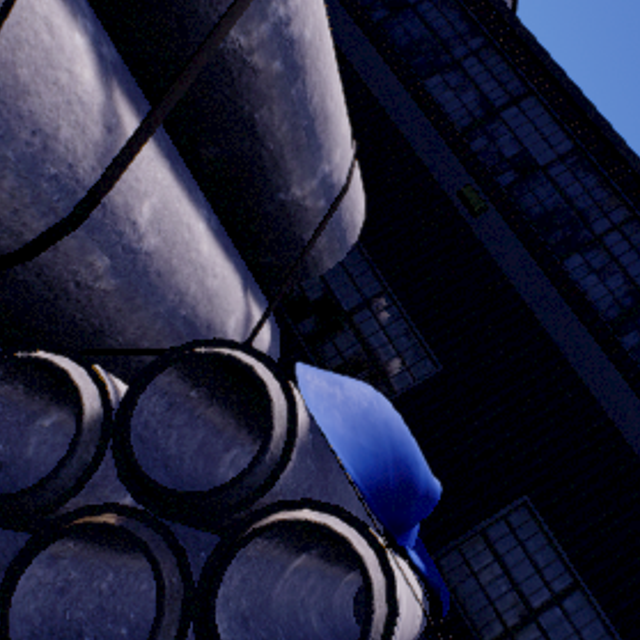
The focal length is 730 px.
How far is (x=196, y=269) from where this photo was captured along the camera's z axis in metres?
6.07

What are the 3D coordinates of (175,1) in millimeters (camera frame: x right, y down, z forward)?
(-896, -2067, 4945)

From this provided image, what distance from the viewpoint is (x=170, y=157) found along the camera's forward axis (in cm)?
551

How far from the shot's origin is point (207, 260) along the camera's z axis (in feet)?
20.5

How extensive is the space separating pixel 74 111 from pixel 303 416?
2.10 m

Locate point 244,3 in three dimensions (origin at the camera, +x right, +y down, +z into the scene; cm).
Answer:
(-47, -211, 502)

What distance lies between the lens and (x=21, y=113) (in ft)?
12.8

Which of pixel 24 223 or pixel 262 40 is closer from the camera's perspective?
pixel 24 223

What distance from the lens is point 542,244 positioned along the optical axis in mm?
10394

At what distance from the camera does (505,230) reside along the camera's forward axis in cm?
1057

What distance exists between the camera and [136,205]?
502cm

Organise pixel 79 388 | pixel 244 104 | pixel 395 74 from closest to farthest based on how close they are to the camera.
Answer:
pixel 79 388 < pixel 244 104 < pixel 395 74

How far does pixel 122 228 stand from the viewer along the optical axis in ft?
16.4

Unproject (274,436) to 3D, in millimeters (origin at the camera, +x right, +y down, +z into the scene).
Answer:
(-222, 639, 4062)

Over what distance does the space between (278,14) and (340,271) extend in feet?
18.7

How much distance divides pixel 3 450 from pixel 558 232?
8187 mm

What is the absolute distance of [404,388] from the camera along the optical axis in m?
10.0

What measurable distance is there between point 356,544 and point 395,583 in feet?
0.94

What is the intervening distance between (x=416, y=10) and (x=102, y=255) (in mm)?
9512

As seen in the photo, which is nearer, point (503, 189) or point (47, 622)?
point (47, 622)

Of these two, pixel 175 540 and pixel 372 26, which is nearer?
pixel 175 540

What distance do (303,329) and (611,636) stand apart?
5713 millimetres

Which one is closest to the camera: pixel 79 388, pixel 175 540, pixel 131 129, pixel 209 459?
pixel 175 540
